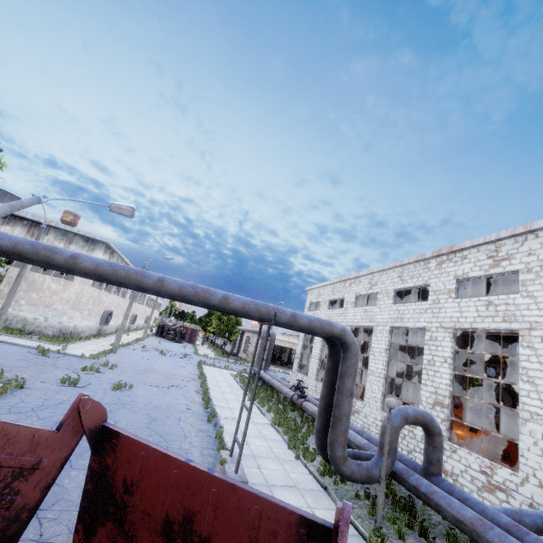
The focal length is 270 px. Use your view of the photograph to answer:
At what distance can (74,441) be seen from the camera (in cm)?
312

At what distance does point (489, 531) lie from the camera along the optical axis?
21.0 feet

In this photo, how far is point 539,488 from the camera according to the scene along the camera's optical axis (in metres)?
9.00

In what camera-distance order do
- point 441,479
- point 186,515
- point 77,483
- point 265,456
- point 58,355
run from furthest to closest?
point 58,355
point 265,456
point 441,479
point 77,483
point 186,515

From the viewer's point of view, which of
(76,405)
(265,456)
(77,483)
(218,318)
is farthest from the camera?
(218,318)

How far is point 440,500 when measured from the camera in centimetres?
757

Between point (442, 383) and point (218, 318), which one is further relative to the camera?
point (218, 318)

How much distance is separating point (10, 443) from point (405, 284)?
18598 millimetres

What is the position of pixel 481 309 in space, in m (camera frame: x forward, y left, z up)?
(12.47, -9.64, -1.73)

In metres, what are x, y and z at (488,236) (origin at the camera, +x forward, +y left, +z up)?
(12.92, -10.32, 1.68)

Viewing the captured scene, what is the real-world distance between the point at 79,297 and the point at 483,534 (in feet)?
99.9

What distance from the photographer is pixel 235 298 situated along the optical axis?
8.13 metres

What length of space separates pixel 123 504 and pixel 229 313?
20.0 feet

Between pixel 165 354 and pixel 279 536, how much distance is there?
31739mm

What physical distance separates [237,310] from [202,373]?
55.8ft

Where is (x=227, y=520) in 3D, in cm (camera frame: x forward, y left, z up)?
(271, 44, -249)

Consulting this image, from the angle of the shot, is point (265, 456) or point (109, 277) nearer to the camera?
point (109, 277)

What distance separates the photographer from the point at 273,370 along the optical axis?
41.9m

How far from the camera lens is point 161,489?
118 inches

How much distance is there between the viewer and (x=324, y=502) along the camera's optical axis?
8.27 meters

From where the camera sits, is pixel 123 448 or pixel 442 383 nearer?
pixel 123 448

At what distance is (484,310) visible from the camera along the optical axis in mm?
12305

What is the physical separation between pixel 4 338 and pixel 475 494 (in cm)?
2980
